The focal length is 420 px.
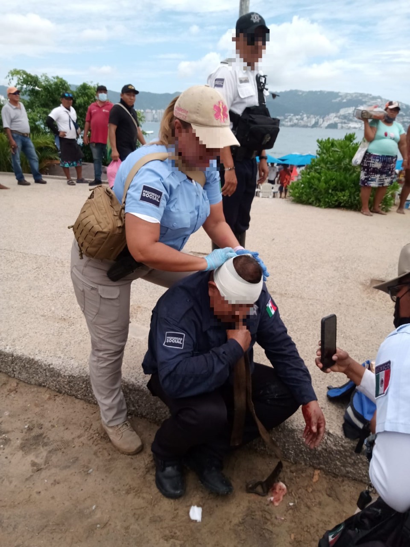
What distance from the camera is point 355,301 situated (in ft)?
12.9

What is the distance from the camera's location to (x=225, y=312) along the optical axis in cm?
193

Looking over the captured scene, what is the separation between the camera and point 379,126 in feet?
21.4

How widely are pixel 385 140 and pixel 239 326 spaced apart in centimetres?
575

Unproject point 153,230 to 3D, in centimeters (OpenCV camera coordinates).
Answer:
(-22, -18, 180)

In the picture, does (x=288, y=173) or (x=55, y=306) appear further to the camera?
(x=288, y=173)

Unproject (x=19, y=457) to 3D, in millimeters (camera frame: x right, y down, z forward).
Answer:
(-998, 991, 2275)

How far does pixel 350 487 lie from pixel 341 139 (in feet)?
23.5

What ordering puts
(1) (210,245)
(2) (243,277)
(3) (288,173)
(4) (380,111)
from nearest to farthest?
(2) (243,277) < (1) (210,245) < (4) (380,111) < (3) (288,173)

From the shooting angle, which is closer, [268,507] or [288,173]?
[268,507]

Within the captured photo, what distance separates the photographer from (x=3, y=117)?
303 inches

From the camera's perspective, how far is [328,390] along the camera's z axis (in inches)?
101

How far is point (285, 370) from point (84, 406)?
133cm

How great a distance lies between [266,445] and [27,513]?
124cm

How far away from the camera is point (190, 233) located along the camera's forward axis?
6.85 feet

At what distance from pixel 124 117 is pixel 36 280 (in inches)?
131

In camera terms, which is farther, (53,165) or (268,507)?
(53,165)

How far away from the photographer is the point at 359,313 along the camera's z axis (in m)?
3.69

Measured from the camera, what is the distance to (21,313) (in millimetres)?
3314

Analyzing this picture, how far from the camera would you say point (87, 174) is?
1041 cm

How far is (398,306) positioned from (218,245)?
1079 millimetres

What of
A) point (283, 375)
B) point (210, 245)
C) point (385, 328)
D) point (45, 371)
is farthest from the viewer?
point (210, 245)

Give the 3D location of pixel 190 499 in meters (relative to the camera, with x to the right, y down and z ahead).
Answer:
(-0.07, 1.12, 2.10)
